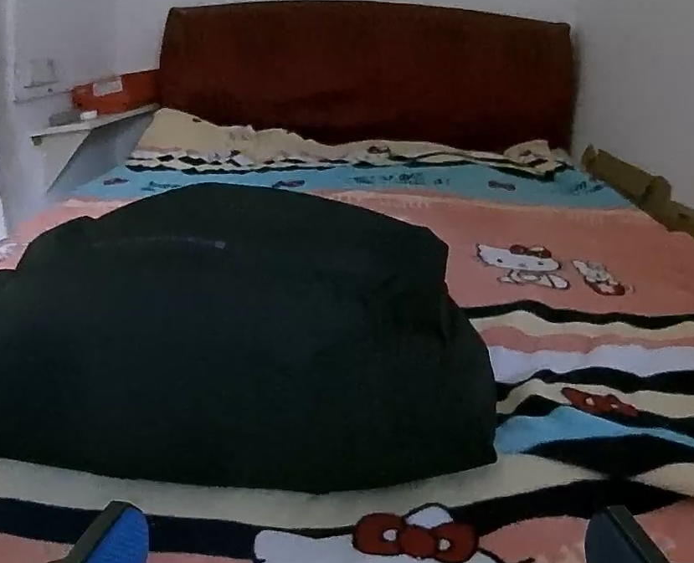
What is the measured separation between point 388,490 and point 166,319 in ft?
0.621

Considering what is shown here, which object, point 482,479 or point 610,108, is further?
point 610,108

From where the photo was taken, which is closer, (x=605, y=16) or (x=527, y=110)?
(x=605, y=16)

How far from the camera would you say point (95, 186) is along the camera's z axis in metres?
1.287

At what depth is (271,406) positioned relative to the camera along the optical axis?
315 mm

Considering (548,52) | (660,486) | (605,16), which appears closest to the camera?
(660,486)

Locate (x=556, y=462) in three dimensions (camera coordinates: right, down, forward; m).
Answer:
(0.152, 0.127, 0.334)

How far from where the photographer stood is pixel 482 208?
1.125 metres

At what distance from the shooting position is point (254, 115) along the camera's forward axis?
1.681 meters

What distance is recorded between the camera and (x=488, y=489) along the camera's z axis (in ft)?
1.041

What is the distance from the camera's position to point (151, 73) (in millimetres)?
1655

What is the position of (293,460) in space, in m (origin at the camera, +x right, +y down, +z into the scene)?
(-0.035, 0.112, 0.312)

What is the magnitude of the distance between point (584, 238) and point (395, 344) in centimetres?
76.8

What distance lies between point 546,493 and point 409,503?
0.315ft

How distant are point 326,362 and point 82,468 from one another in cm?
19.3

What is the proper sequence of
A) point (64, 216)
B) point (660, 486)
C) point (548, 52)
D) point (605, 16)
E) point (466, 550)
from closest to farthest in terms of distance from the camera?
point (466, 550) → point (660, 486) → point (64, 216) → point (605, 16) → point (548, 52)

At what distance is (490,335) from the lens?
1.868ft

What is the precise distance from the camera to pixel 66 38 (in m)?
1.435

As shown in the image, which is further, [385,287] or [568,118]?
[568,118]

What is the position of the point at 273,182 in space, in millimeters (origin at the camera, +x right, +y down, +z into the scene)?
(-184, -250, 1272)

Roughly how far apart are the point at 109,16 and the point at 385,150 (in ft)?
3.971

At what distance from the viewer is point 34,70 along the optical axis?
51.59 inches

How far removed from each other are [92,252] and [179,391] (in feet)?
0.493
